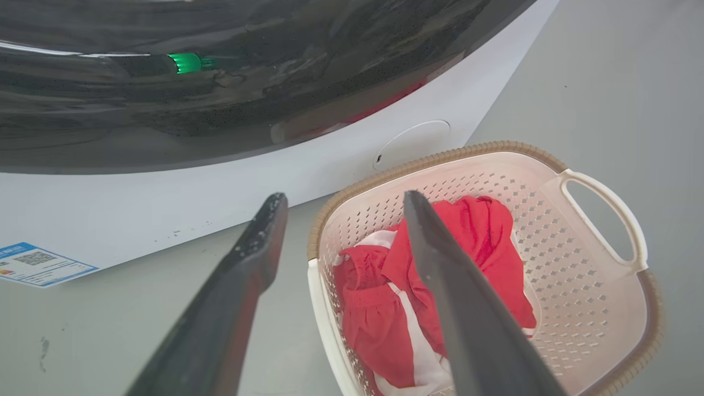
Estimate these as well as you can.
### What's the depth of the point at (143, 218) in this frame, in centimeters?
32.6 centimeters

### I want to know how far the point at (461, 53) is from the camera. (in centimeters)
20.1 centimeters

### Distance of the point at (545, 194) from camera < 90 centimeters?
yes

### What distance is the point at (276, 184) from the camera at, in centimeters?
36.8 centimeters

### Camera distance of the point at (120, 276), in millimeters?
418 millimeters

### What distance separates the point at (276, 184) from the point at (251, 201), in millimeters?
44 millimeters

